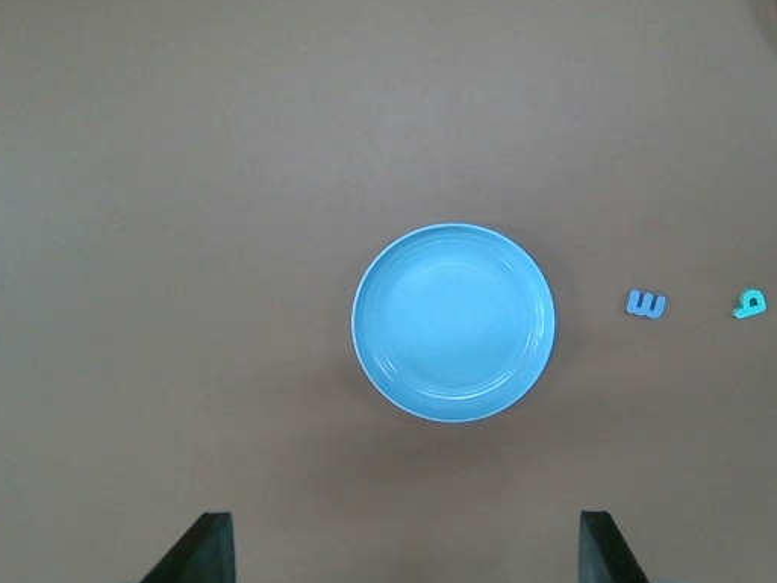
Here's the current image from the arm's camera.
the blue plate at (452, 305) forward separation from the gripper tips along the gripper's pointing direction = 42.4 centimeters
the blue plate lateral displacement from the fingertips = Right 1.6 centimeters
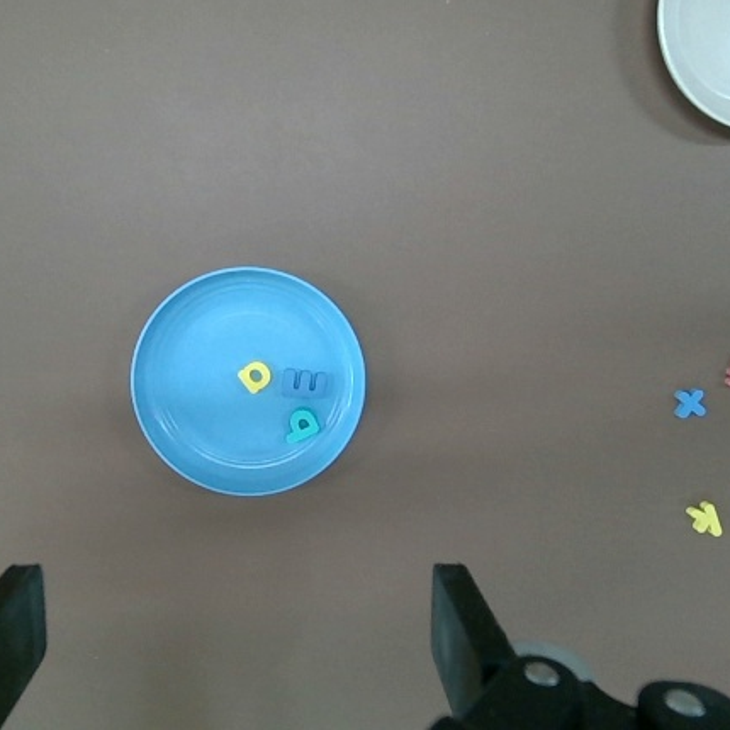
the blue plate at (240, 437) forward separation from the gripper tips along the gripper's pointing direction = 40.9 centimeters
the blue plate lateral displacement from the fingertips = Left 2.7 centimeters
